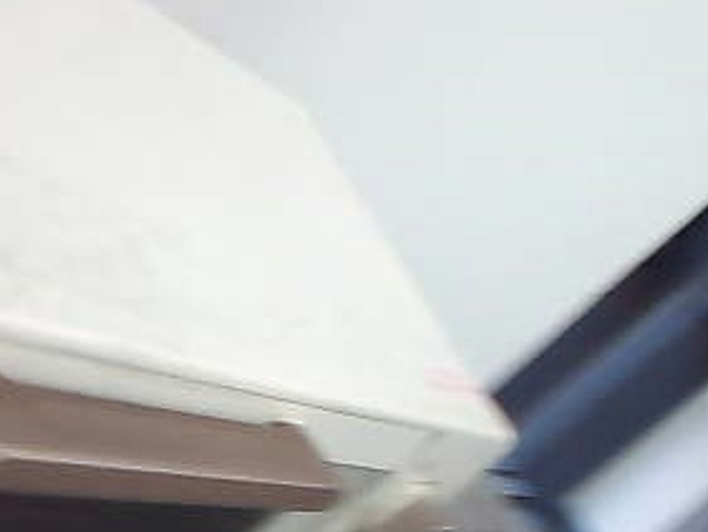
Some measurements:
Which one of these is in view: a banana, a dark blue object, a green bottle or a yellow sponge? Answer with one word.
Blue
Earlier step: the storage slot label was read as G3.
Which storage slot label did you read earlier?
The storage slot label was G3.
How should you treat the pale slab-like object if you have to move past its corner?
Move slowly and keep clear of the corner so you don't bump it.
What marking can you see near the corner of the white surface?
There is a faint pinkish-red mark near the corner.
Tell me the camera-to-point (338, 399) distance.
364 millimeters
